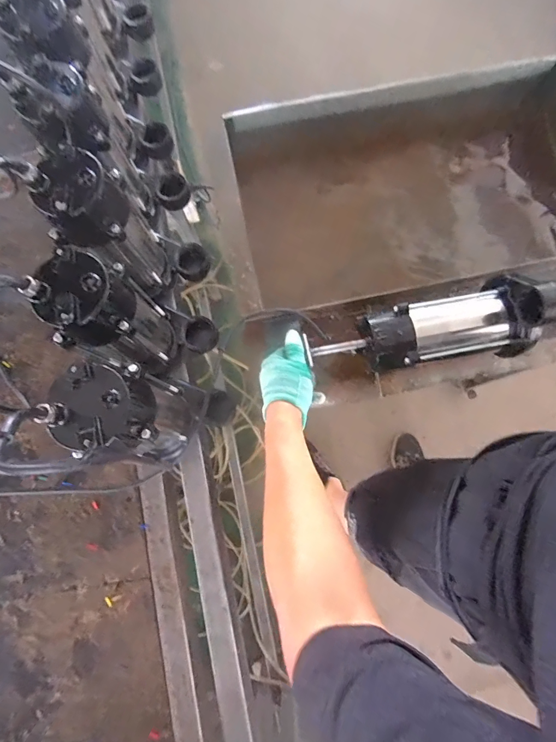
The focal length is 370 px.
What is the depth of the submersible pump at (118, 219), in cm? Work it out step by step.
Endpoints: (16, 163), (168, 291)
Physical size ≈ 27.4 cm
Size in the image = √((168 - 16)² + (291 - 163)²) = 199 px
Distance = focal length · physical size / size in the image = 370 · 27.4 / 199 = 50.9 cm
